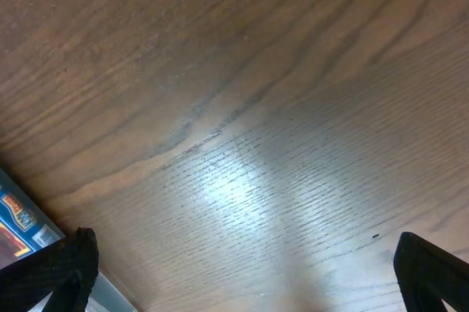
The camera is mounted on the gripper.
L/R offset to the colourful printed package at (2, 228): 0.200 m to the left
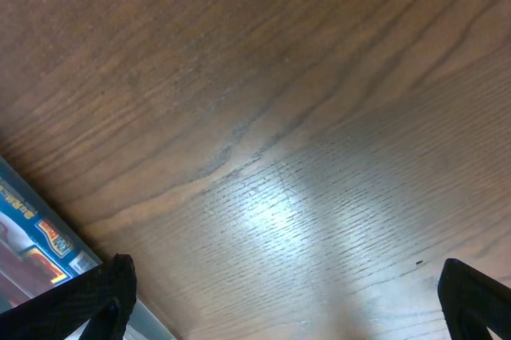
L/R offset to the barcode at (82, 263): 0.175 m to the left
